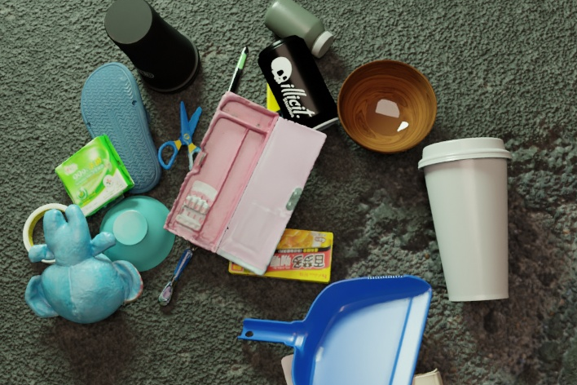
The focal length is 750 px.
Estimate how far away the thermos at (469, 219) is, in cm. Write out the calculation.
Edge pixels: (465, 137), (465, 301)
Physical span across the line of sight: about 23.4 cm
Apparent span = 301 - 137 = 164 px
Depth = focal length * physical span / apparent span = 750 * 23.4 / 164 = 107.0 cm
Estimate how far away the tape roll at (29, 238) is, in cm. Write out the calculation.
Edge pixels: (55, 203), (40, 261)
Physical span across the line of sight: about 9.5 cm
Apparent span = sqrt((55 - 40)^2 + (261 - 203)^2) = 60 px
Depth = focal length * physical span / apparent span = 750 * 9.5 / 60 = 118.8 cm
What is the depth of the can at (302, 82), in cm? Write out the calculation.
Edge pixels: (276, 40), (319, 130)
Physical span across the line of sight: about 15.4 cm
Apparent span = sqrt((319 - 276)^2 + (130 - 40)^2) = 100 px
Depth = focal length * physical span / apparent span = 750 * 15.4 / 100 = 115.5 cm
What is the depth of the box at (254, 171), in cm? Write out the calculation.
Edge pixels: (276, 113), (214, 252)
Physical span across the line of sight: about 22.8 cm
Apparent span = sqrt((276 - 214)^2 + (252 - 113)^2) = 152 px
Depth = focal length * physical span / apparent span = 750 * 22.8 / 152 = 112.5 cm
